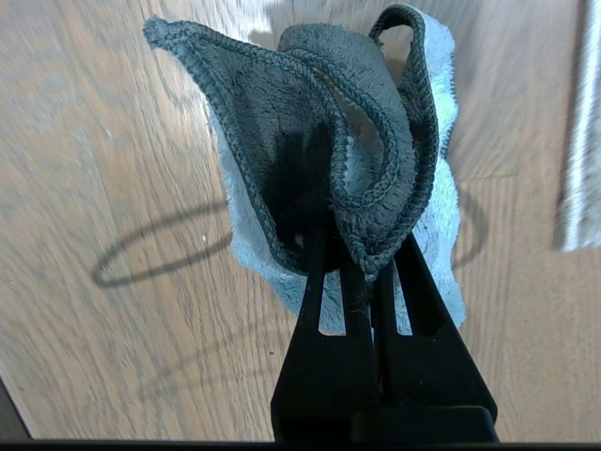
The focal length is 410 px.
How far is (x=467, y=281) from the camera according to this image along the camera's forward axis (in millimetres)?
273

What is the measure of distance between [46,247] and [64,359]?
89 millimetres

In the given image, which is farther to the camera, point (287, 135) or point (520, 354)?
point (520, 354)

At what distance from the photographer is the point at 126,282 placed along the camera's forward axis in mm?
277

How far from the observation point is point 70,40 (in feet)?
0.726

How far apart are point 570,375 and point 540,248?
0.121 m

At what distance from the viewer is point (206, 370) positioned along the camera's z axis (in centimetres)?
30.5

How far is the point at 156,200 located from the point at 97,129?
5.0 cm

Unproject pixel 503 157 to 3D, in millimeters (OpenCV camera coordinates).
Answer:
(122, -41, 238)

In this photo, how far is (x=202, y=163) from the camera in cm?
24.6

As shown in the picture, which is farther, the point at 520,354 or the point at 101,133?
the point at 520,354

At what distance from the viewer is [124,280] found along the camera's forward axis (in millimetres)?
277

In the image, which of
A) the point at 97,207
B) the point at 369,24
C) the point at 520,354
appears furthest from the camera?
the point at 520,354

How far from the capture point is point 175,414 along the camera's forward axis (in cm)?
32.2

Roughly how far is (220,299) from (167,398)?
0.328 feet

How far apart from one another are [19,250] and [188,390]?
15.0 centimetres

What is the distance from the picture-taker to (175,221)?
26.0cm

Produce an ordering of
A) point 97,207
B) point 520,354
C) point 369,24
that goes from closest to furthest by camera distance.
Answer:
point 369,24 → point 97,207 → point 520,354

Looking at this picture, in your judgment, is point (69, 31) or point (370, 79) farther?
point (69, 31)

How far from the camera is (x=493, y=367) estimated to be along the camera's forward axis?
301 millimetres

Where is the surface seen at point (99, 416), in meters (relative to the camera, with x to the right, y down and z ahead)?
(-0.155, 0.148, 0.322)

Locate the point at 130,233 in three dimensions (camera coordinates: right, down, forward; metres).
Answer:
(-0.106, 0.005, 0.263)

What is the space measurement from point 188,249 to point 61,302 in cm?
9.7
